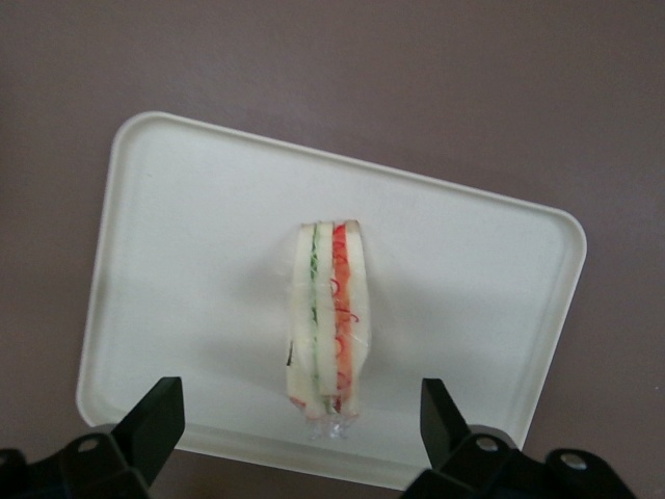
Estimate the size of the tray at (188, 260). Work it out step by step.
Real size ≈ 38.6 cm
Opposite edges: (95, 262), (547, 372)
Size in the image = √((547 - 95)² + (372 - 262)²) = 465 px
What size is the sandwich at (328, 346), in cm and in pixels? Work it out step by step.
Real size ≈ 14.5 cm
Opposite edges: (325, 423), (333, 222)
Size in the image = √((333 - 325)² + (423 - 222)²) = 201 px
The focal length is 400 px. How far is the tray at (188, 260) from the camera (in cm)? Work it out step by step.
Depth = focal length · real size / size in the image = 400 · 38.6 / 465 = 33.2 cm
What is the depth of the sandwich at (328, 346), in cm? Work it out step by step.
Depth = focal length · real size / size in the image = 400 · 14.5 / 201 = 28.9 cm
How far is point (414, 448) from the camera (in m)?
0.35
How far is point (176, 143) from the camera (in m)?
0.31
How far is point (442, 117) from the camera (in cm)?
31.2
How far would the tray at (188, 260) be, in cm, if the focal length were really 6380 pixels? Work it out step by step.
Depth = focal length · real size / size in the image = 6380 · 38.6 / 465 = 529.6 cm
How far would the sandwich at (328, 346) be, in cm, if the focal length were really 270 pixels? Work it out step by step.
Depth = focal length · real size / size in the image = 270 · 14.5 / 201 = 19.5 cm
